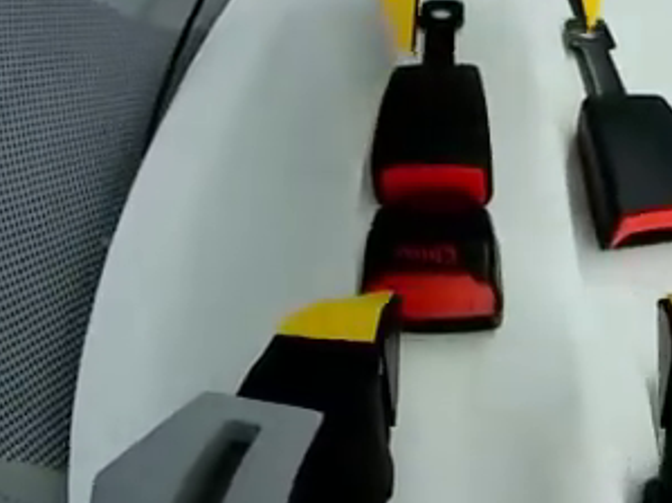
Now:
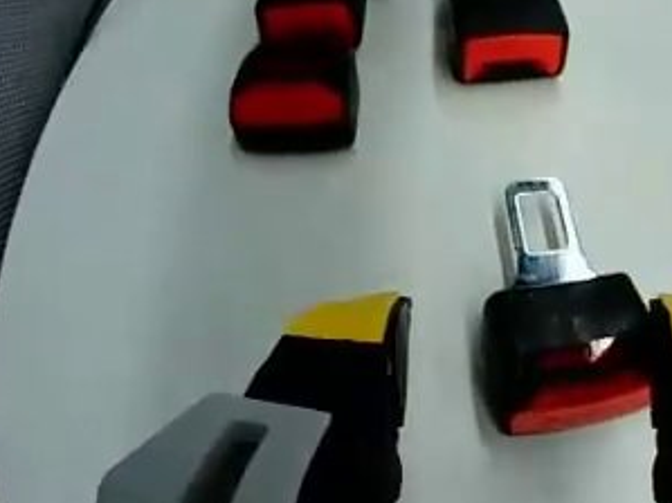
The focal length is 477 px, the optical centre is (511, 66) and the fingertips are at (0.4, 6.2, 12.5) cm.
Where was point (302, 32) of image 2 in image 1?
[429, 197]
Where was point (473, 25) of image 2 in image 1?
[627, 196]
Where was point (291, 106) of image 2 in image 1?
[438, 298]
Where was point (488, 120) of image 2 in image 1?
[636, 286]
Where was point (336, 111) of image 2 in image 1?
[490, 303]
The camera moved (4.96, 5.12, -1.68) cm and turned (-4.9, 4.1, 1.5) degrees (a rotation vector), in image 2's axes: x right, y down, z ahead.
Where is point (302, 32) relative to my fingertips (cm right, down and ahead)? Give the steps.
Match in image 1: (429, 197)
Lens distortion: large, but it mostly cancels out here
With the camera's turn undone = (429, 197) rotated by (4.9, -4.1, -1.5) degrees = (398, 158)
Shift in y = 158 - 32 = 126 px
Pixels from centre = 158 - 66 = 92 px
Depth = (focal length · move down - pixels from centre · move ahead) / shift = (477 · 5.12 - 92 · (-1.68)) / 126 = (2442.24 - (-154.56)) / 126 = 2596.8 / 126 = 20.6 cm
Right of the camera ≈ -9.7 cm
Down from the camera ≈ -1.6 cm
From the fingertips = (right, down, depth) - fingertips = (-9.7, -1.6, 20.6) - (0.4, 6.2, 12.5) = (-10.1, -7.8, 8.1) cm
Would the fingertips close on that exact spot? no
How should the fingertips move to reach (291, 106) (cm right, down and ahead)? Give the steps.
Match in image 1: (438, 298)
Lens distortion: too large to triangulate
Estimated depth ≈ 16.4 cm
Right of the camera ≈ -8.2 cm
Down from the camera ≈ 1.5 cm
From the fingertips = (right, down, depth) - fingertips = (-8.2, 1.5, 16.4) - (0.4, 6.2, 12.5) = (-8.6, -4.7, 3.9) cm
Would the fingertips close on that exact spot? no
